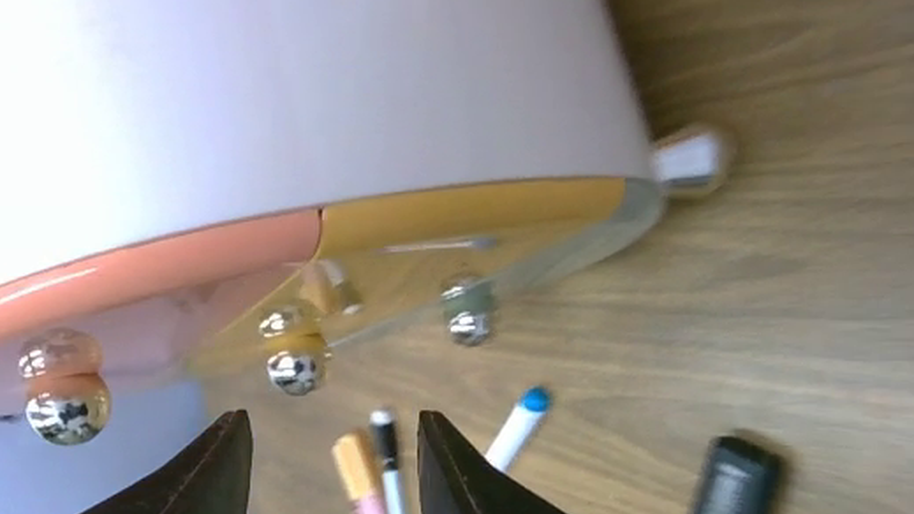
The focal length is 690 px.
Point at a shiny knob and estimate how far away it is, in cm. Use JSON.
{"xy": [67, 407], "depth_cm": 18.8}
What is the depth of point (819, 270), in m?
0.21
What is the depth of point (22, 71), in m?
0.12
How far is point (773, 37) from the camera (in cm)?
21.2
